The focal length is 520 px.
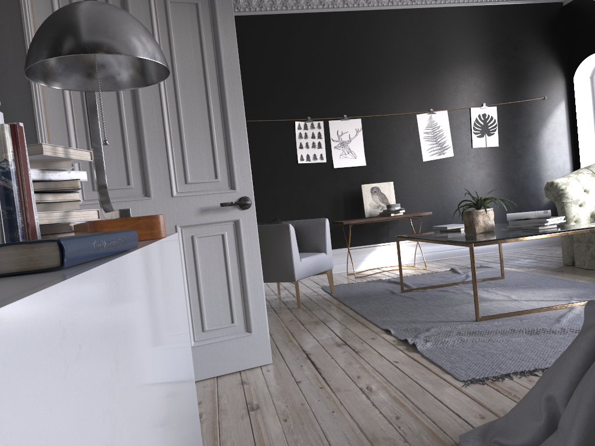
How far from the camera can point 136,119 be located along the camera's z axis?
281cm

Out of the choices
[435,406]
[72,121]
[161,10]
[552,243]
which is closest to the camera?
[435,406]

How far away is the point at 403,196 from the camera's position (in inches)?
283

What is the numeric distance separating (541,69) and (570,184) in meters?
2.72

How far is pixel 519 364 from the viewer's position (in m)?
2.64

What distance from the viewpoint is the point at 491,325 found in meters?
3.45

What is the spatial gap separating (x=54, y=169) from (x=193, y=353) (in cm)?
174

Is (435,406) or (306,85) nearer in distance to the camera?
(435,406)

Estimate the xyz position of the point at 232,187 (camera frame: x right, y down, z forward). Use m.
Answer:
(-0.39, -0.27, 3.04)

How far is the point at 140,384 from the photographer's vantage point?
24.5 inches

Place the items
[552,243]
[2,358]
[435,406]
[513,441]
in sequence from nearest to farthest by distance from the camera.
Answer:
[2,358] < [513,441] < [435,406] < [552,243]

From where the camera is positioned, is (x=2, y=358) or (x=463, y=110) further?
(x=463, y=110)

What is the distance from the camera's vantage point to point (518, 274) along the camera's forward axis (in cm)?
535

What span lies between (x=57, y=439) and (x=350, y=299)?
15.5 ft

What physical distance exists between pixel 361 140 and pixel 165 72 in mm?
5927

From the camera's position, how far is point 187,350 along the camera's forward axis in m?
1.50

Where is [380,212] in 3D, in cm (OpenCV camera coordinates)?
(106, -26, 658)

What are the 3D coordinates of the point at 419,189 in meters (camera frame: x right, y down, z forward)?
(1.71, -0.62, 7.22)

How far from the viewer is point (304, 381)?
9.01ft

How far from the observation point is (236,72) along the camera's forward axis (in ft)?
9.96

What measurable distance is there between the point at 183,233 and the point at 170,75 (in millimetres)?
892

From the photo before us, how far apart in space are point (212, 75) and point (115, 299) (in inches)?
105

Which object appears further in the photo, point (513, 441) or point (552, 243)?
point (552, 243)
